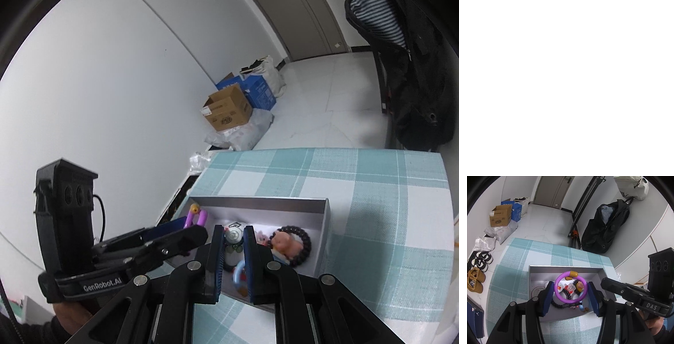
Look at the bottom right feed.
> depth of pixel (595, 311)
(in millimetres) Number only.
71
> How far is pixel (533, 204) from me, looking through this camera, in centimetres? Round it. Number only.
164
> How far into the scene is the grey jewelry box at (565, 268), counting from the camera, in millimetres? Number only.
165
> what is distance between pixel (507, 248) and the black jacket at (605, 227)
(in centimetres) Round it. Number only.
50
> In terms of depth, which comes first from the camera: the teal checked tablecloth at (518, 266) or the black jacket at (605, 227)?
teal checked tablecloth
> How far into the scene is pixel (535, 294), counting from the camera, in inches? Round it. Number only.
6
